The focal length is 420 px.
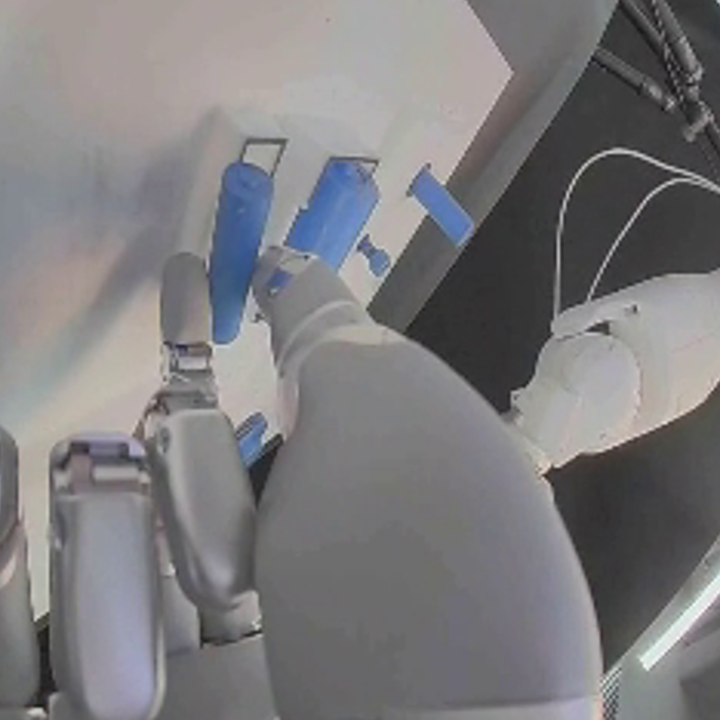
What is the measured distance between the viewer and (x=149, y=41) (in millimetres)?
73

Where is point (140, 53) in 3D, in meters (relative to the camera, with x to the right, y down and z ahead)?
(-0.045, -0.056, 0.073)

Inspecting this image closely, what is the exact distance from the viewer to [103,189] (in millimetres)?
87

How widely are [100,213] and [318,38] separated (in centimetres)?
7.9

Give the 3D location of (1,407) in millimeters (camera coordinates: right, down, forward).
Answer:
(-109, 11, 95)

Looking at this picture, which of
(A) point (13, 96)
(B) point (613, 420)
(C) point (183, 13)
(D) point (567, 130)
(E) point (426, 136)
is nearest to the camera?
(A) point (13, 96)

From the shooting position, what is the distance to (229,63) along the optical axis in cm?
9.6

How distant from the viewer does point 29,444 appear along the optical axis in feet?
0.384

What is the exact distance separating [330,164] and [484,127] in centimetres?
25.2

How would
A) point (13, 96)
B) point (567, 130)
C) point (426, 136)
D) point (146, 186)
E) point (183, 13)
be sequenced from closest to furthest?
1. point (13, 96)
2. point (183, 13)
3. point (146, 186)
4. point (426, 136)
5. point (567, 130)

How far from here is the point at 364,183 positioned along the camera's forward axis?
0.480 ft

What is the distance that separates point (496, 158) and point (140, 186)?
45.3 centimetres

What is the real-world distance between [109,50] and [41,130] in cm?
2.0

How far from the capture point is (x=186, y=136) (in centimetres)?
10.0

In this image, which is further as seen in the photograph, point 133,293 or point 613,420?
point 613,420

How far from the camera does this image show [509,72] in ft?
0.952

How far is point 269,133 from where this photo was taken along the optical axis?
0.111 m

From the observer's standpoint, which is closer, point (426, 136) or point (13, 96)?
point (13, 96)

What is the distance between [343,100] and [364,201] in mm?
35

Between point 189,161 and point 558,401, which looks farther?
point 558,401

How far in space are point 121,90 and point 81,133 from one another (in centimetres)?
1.2

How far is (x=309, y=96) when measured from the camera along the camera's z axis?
13.2cm

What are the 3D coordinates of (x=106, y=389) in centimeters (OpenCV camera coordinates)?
(-9.8, 0.8, 14.0)
